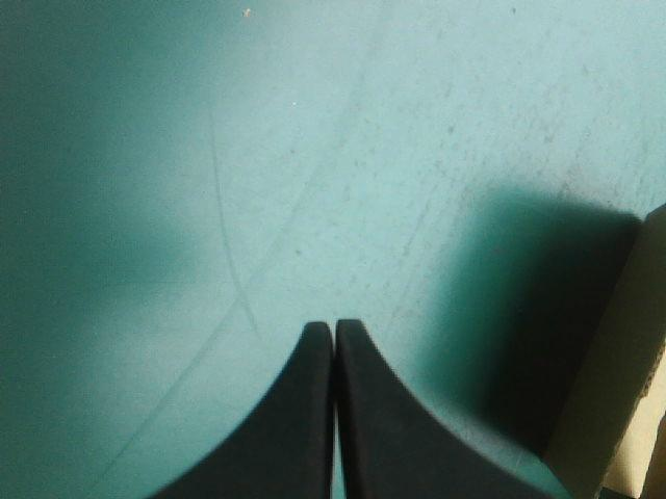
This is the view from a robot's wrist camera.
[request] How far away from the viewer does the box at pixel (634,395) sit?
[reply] 27.3 centimeters
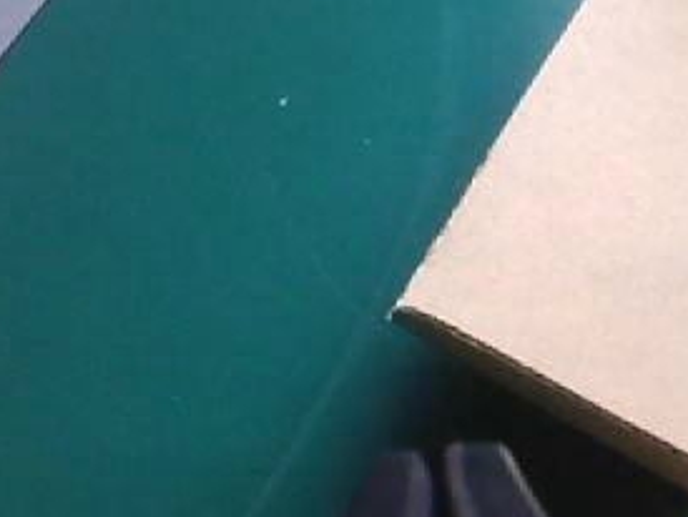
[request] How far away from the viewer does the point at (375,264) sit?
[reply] 41.3 centimeters
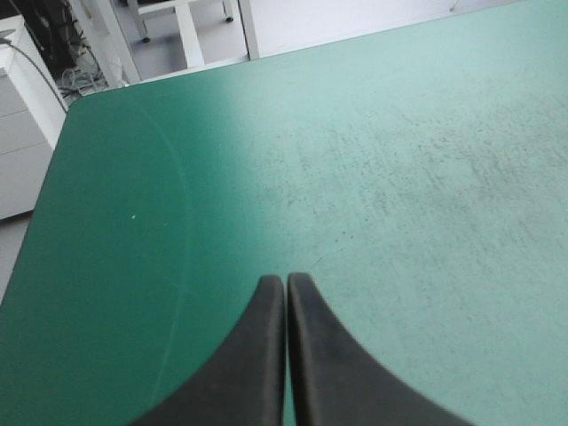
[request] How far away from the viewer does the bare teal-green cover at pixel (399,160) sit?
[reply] 54.0 centimeters
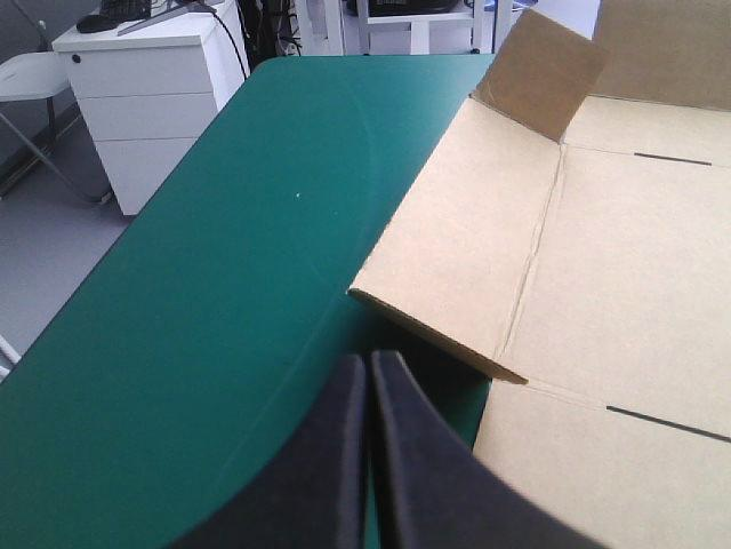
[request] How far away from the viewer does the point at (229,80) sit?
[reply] 172.9 centimeters
